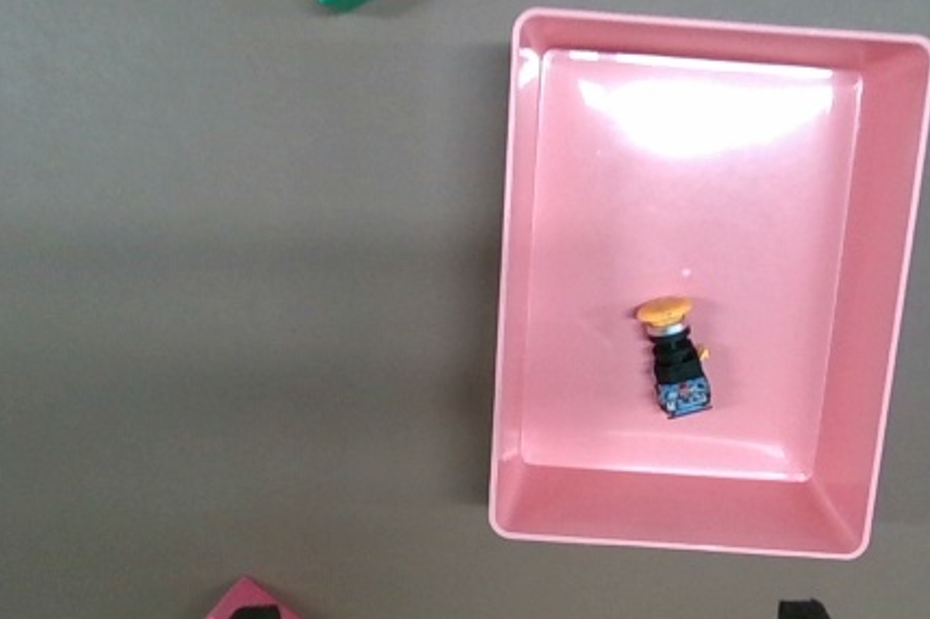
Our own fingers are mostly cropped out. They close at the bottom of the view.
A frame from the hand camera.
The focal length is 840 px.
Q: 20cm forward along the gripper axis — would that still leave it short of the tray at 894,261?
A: yep
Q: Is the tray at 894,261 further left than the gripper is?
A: nope
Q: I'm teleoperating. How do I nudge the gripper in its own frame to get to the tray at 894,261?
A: right 19.4cm, up 4.9cm and forward 33.7cm
